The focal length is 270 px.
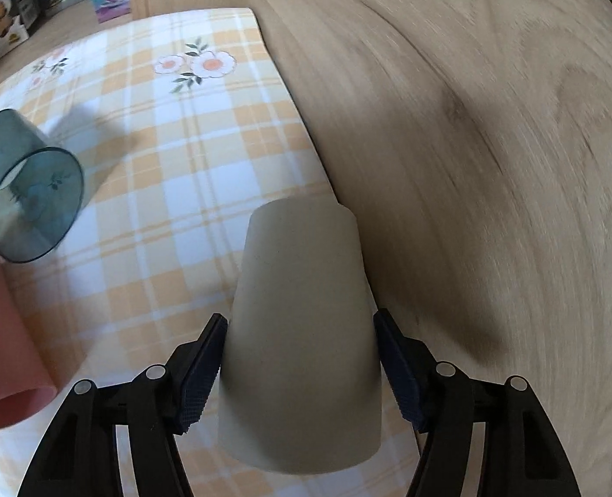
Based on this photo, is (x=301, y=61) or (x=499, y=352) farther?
(x=301, y=61)

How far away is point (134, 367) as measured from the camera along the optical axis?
0.359ft

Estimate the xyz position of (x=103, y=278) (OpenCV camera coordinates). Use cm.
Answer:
(-10.9, 1.6, 11.6)

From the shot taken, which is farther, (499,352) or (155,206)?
(155,206)

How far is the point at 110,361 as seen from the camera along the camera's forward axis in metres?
0.11

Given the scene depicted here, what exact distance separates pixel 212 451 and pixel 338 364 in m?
0.10

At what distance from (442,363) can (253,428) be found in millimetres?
63

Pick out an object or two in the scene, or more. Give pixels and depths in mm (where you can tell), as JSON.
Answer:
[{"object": "beige cup", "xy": [301, 334], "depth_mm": 82}, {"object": "wood floor", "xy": [497, 180], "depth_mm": 72}, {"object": "dark teal cup", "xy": [25, 190]}]

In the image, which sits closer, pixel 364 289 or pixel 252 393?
pixel 252 393

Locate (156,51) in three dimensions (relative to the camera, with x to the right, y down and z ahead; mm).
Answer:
(-124, -168, 155)

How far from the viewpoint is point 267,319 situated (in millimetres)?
86

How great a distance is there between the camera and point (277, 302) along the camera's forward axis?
8.8 centimetres

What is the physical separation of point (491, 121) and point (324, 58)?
0.373 ft

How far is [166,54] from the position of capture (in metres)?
0.16

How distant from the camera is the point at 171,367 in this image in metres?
0.07

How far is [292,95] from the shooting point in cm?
18.7

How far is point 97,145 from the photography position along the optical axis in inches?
5.08

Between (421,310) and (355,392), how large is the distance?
0.07 m
